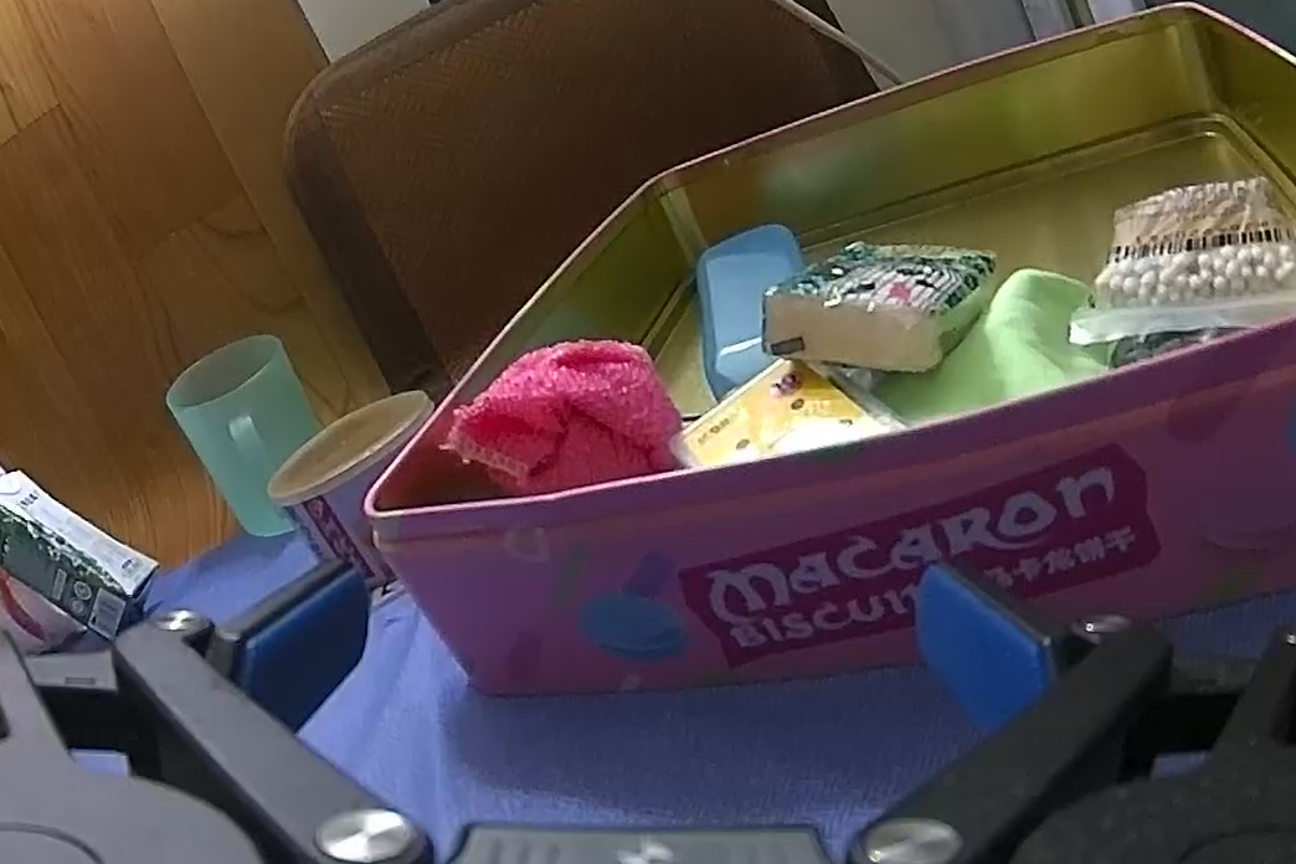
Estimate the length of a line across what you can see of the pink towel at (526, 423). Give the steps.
Actual size ≈ 7.1 cm
Endpoints: (443, 439), (669, 397)
Apparent size = √((669 − 443)² + (439 − 397)²) = 230 px
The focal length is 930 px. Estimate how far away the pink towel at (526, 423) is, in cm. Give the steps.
Depth = focal length × actual size / apparent size = 930 × 7.1 / 230 = 28.7 cm
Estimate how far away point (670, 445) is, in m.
0.28
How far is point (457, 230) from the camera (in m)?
0.56
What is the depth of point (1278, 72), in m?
0.26
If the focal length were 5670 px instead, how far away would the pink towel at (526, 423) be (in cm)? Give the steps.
Depth = focal length × actual size / apparent size = 5670 × 7.1 / 230 = 175.0 cm
